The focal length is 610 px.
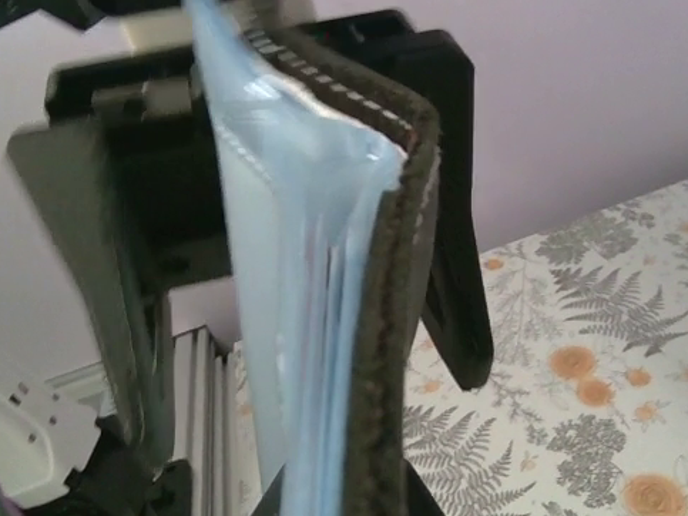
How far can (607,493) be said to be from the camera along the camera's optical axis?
447mm

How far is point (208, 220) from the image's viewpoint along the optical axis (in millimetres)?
167

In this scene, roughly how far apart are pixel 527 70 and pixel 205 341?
0.485 metres

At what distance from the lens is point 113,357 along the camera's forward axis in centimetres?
11.9

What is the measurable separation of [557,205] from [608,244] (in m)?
0.104

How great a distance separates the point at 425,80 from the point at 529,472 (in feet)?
1.369

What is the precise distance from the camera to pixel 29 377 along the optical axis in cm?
40.5

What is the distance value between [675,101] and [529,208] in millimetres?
203

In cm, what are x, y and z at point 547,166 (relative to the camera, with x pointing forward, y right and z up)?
(72.7, 24.1, 10.8)

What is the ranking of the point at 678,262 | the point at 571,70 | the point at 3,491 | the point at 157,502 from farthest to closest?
the point at 571,70, the point at 678,262, the point at 157,502, the point at 3,491

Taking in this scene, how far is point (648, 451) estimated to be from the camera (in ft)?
1.526

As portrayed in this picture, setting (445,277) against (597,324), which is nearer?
(445,277)

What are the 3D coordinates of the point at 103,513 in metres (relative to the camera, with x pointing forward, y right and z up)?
(0.416, -0.167, -0.177)

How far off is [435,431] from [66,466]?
0.986 feet

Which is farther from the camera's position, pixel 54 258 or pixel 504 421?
pixel 54 258

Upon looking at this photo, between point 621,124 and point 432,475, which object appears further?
point 621,124

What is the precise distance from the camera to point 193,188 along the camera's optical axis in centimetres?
15.9

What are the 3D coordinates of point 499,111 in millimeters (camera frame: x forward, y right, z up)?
(681, 172, 161)

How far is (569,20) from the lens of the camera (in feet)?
2.106

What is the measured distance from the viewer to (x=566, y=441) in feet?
1.620

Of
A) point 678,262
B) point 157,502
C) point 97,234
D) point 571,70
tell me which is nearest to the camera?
point 97,234

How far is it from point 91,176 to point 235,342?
662 millimetres

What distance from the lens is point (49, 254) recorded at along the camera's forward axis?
68.6cm
